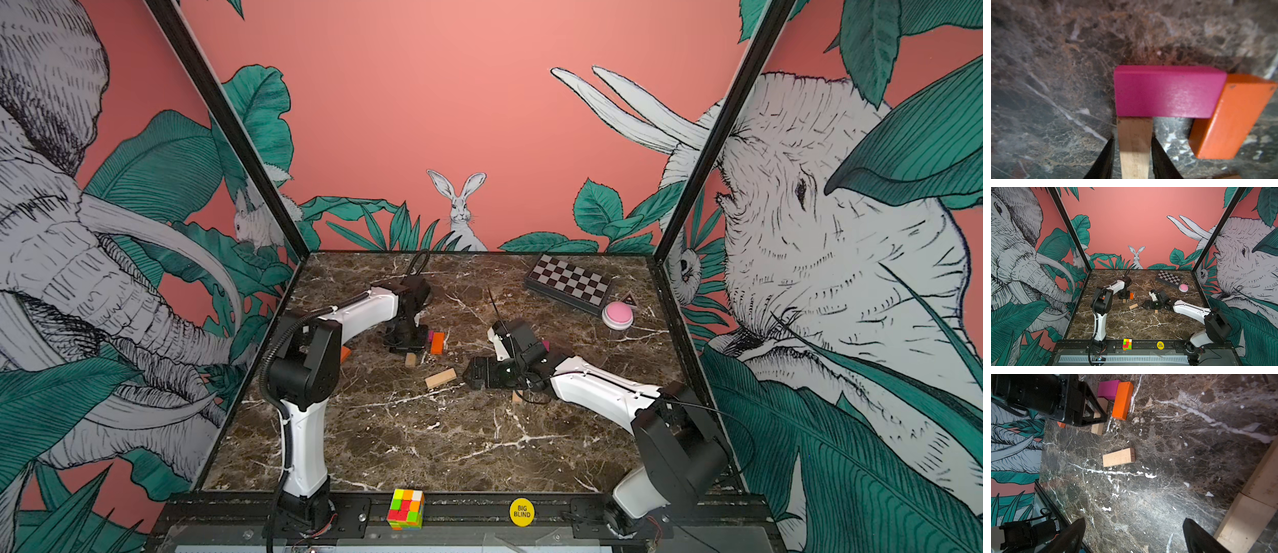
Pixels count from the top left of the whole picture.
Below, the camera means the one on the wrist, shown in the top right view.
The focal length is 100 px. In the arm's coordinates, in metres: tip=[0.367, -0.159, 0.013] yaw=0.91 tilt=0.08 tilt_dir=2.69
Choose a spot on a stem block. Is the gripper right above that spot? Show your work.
Stem block: at (1134, 147)
Spot straight below the gripper: (1132, 143)
Gap right in the picture ≈ 0.002 m
Gap up in the picture ≈ 0.013 m (measured parallel to the ground, though from here the point appears below the landing spot)
Picture right, in the arm's axes = (cos(yaw), sin(yaw)) = (cos(0.91), sin(0.91)) = (0.614, 0.790)
Picture up, in the arm's axes = (-sin(yaw), cos(yaw)) = (-0.790, 0.614)
Move = gap right × picture right + gap up × picture up = 0.002 × (0.614, 0.790) + 0.013 × (-0.790, 0.614) = (-0.009, 0.010) m
Target = tip + move = (0.367, -0.159) + (-0.009, 0.010) = (0.358, -0.149) m
Length of the move = √((-0.009)² + 0.010²) = 0.013 m
Lined up (within 0.02 m)? 0.013 < 0.02, so yes
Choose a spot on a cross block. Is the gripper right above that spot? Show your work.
Cross block: at (1166, 91)
Spot straight below the gripper: (1132, 143)
Gap right in the picture ≈ 0.020 m
Gap up in the picture ≈ 0.059 m
Picture right, in the arm's axes = (cos(yaw), sin(yaw)) = (cos(0.91), sin(0.91)) = (0.614, 0.790)
Picture up, in the arm's axes = (-sin(yaw), cos(yaw)) = (-0.790, 0.614)
Move = gap right × picture right + gap up × picture up = 0.020 × (0.614, 0.790) + 0.059 × (-0.790, 0.614) = (-0.034, 0.052) m
Target = tip + move = (0.367, -0.159) + (-0.034, 0.052) = (0.333, -0.107) m
Length of the move = √((-0.034)² + 0.052²) = 0.062 m
Lined up (within 0.02 m)? 0.062 ≥ 0.02, so no
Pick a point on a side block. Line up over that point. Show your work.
Side block: at (1233, 117)
Spot straight below the gripper: (1132, 143)
Gap right in the picture ≈ 0.063 m
Gap up in the picture ≈ 0.043 m
Picture right, in the arm's axes = (cos(yaw), sin(yaw)) = (cos(0.91), sin(0.91)) = (0.614, 0.790)
Picture up, in the arm's axes = (-sin(yaw), cos(yaw)) = (-0.790, 0.614)
Move = gap right × picture right + gap up × picture up = 0.063 × (0.614, 0.790) + 0.043 × (-0.790, 0.614) = (0.005, 0.076) m
Target = tip + move = (0.367, -0.159) + (0.005, 0.076) = (0.372, -0.083) m
Length of the move = √(0.005² + 0.076²) = 0.076 m
Lined up to begin with (within 0.02 m)? 0.076 ≥ 0.02, so no
